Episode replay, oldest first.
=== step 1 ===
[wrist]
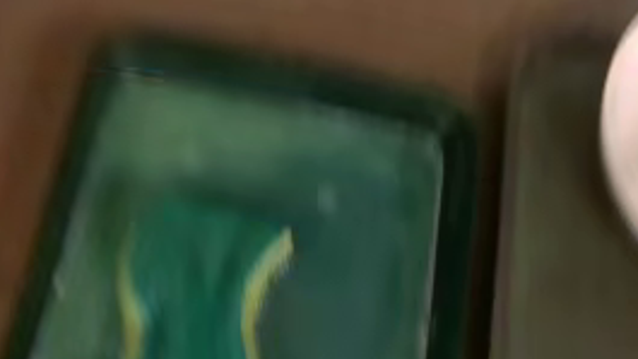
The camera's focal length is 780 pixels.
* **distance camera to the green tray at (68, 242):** 36.4 cm
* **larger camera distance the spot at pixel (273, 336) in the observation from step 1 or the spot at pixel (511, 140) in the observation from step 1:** the spot at pixel (511, 140) in the observation from step 1
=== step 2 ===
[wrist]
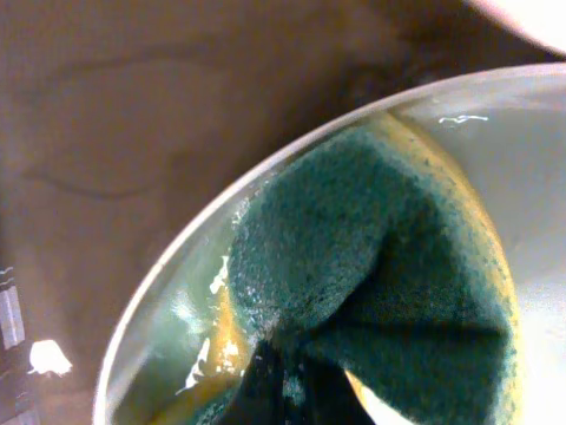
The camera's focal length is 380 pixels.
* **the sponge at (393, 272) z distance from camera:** 8.7 cm
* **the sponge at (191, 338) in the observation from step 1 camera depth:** 33.0 cm
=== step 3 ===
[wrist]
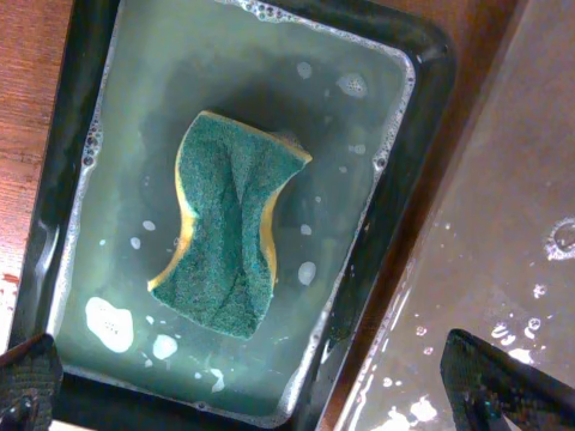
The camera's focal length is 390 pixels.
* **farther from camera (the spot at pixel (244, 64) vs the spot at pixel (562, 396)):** the spot at pixel (244, 64)
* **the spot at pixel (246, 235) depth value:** 21.4 cm
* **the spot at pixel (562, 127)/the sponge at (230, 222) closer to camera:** the sponge at (230, 222)
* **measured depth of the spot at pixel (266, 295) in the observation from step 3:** 22.1 cm
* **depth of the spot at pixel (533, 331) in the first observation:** 38.8 cm
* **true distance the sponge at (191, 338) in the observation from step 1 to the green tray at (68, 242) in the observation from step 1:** 8.1 cm
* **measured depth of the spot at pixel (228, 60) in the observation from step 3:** 22.2 cm
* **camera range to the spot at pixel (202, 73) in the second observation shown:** 8.2 cm
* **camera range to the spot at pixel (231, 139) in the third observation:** 20.5 cm
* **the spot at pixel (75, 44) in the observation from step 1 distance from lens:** 41.3 cm
